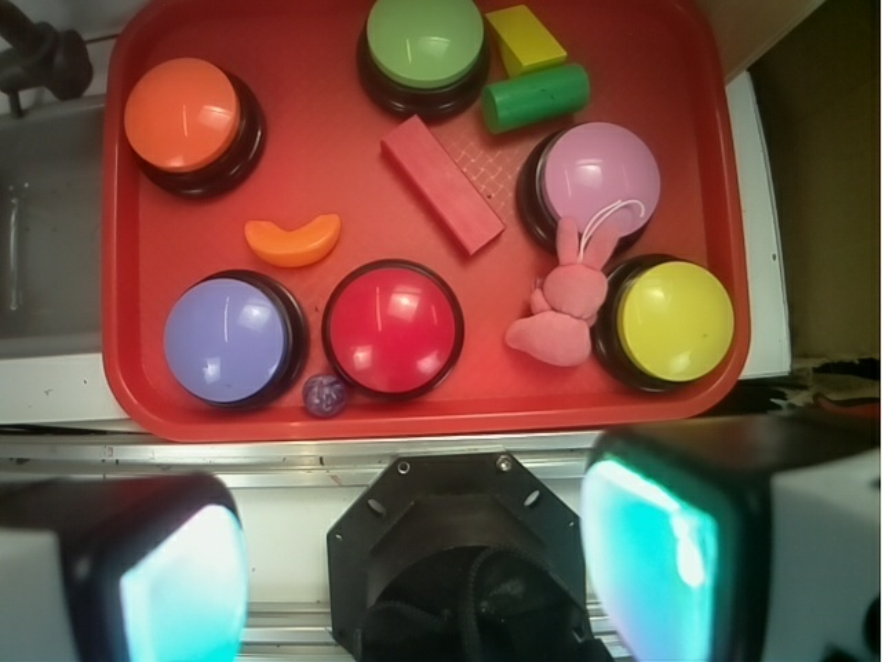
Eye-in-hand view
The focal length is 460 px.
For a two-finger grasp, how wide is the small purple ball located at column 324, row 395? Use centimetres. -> I'd say 2.7 centimetres.
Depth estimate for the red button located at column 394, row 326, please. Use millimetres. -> The camera is 259 millimetres from the red button located at column 394, row 326.
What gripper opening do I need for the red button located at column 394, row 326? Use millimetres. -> About 82 millimetres.
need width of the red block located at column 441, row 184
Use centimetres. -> I'd put it at 2.9 centimetres.
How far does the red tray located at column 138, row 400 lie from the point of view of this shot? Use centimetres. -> The depth is 28.0 centimetres.
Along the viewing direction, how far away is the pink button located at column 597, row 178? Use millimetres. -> The pink button located at column 597, row 178 sits about 257 millimetres away.
